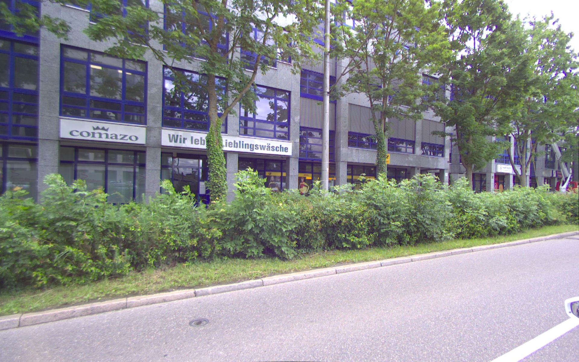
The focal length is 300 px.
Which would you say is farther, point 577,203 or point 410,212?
point 577,203

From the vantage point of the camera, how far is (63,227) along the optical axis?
4.12 m

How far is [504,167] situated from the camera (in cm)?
3000

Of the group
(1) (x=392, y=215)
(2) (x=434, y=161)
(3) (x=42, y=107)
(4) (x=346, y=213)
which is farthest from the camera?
(2) (x=434, y=161)

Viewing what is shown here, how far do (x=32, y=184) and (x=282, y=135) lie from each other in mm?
12281

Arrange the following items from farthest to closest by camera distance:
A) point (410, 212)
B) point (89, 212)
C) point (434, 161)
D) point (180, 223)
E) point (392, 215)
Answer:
1. point (434, 161)
2. point (410, 212)
3. point (392, 215)
4. point (180, 223)
5. point (89, 212)

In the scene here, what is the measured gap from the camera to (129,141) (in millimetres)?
13039

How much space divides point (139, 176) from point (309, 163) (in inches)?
426

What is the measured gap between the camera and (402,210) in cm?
751

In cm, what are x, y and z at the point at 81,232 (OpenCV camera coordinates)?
(-296, 67, 418)

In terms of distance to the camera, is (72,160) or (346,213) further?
(72,160)

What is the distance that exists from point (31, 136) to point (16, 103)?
1.28 m

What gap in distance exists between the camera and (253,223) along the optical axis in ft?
17.9

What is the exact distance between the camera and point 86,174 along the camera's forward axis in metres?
14.5

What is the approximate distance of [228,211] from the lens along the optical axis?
562cm

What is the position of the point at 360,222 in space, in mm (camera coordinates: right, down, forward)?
(1580, 859, 6794)

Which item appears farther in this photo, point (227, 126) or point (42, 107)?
point (227, 126)

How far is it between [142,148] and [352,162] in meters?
14.6

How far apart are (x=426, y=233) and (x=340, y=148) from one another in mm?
11874

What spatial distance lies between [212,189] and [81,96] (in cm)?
699

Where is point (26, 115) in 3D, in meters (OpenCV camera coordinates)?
(-10.48, -2.58, 11.71)

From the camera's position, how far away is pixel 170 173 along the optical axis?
1634 cm

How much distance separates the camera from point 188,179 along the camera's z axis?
55.3 ft
